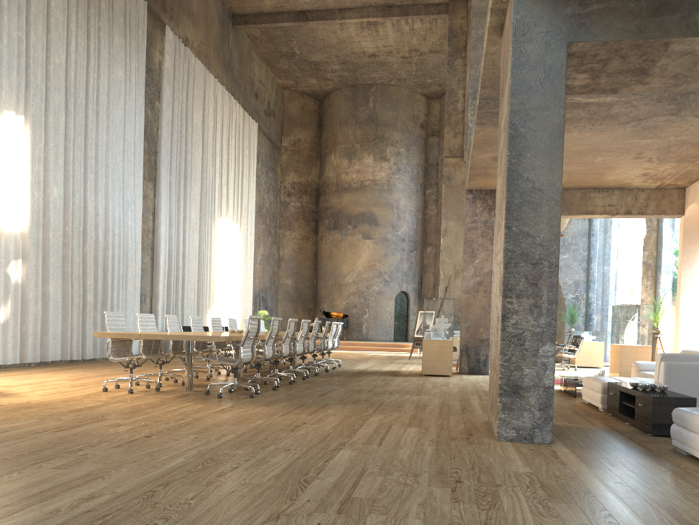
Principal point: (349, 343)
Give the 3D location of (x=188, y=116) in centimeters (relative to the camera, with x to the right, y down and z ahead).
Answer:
(-460, -647, 1711)

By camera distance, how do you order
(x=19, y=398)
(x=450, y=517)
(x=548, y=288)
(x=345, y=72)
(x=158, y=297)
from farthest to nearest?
(x=345, y=72)
(x=158, y=297)
(x=19, y=398)
(x=548, y=288)
(x=450, y=517)

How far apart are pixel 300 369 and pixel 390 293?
16.6m

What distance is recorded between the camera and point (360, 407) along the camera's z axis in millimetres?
6887

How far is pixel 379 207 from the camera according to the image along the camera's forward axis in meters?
26.3

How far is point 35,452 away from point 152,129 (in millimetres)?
13400

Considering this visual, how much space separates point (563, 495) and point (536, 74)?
11.2ft

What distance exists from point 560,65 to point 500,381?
261cm

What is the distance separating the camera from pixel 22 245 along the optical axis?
10780mm

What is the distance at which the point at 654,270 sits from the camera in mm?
15884

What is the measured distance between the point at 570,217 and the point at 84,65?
1043 centimetres

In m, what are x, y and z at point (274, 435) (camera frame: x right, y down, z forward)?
(-0.62, 0.75, 4.96)

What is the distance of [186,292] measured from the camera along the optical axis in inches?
689

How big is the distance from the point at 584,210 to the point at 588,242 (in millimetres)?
6624

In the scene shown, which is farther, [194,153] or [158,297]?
[194,153]

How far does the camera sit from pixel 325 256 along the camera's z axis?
27.5 metres

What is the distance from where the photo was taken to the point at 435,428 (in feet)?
18.1

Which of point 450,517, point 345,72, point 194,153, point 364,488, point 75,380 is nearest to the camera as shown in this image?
point 450,517

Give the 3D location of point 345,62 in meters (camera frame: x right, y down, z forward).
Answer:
(-0.15, -11.31, 24.16)

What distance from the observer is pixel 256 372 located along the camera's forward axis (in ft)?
37.8

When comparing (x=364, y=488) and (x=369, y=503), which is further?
(x=364, y=488)

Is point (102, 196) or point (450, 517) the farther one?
point (102, 196)

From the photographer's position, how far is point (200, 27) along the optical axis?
59.6 ft
